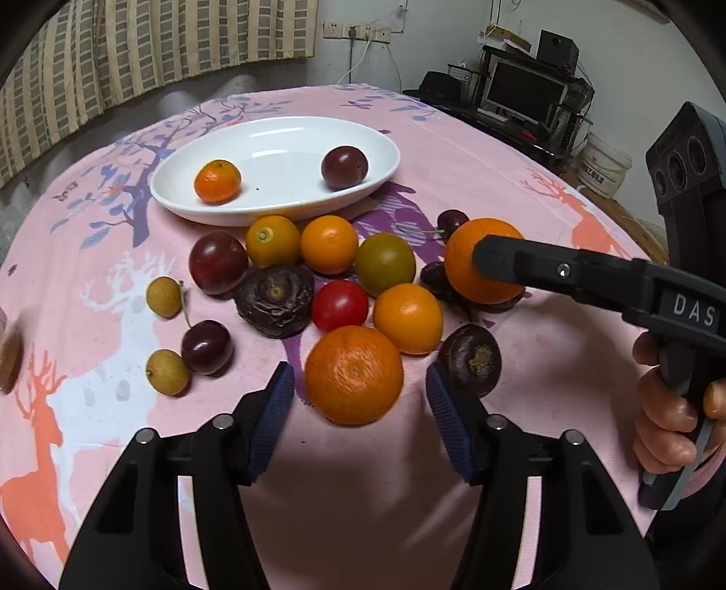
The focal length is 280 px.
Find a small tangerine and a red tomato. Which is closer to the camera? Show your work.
Small tangerine: pixel (217, 180), depth ≈ 19.7 cm
Red tomato: pixel (339, 305), depth ≈ 13.9 cm
Compare the depths: 13.9 < 19.7
Answer: red tomato
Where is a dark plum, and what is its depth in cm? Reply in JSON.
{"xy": [344, 167], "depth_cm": 21.4}
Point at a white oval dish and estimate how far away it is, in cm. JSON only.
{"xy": [381, 150], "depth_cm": 27.7}
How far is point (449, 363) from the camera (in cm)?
12.5
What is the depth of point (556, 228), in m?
0.25
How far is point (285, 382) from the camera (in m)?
0.11
